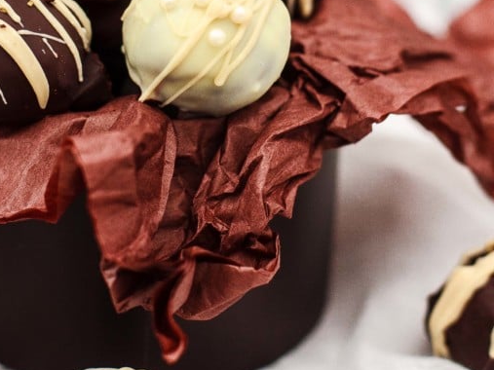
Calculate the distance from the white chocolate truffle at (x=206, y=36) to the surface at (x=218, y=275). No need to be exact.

43 millimeters

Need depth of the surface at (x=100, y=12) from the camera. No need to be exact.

349 millimeters

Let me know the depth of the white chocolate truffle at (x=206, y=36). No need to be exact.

329 millimeters

